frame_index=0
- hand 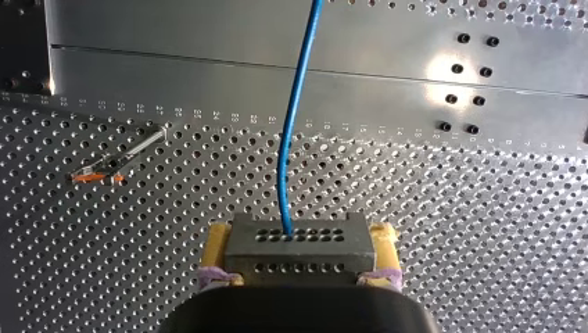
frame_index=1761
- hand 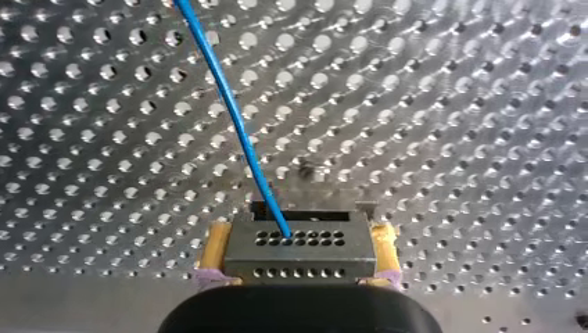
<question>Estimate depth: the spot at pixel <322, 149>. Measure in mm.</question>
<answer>255</answer>
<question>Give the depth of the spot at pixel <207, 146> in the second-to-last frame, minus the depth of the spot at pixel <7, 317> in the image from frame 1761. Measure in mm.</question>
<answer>120</answer>
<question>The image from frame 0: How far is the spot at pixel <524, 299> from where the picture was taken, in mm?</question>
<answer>522</answer>
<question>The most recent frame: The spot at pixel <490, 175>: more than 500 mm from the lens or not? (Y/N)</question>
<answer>N</answer>
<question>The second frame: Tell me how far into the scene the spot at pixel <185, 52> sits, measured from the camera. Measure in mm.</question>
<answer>230</answer>
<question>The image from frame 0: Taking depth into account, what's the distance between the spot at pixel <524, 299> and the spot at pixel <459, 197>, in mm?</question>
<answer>167</answer>
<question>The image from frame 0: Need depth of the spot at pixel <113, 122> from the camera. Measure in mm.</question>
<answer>447</answer>
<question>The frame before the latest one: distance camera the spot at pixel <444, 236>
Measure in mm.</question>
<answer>493</answer>
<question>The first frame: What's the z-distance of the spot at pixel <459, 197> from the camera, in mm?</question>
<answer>479</answer>
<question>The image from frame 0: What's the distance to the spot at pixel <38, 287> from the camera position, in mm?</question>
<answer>506</answer>
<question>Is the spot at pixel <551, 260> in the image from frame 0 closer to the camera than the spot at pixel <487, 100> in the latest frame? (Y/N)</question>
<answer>N</answer>
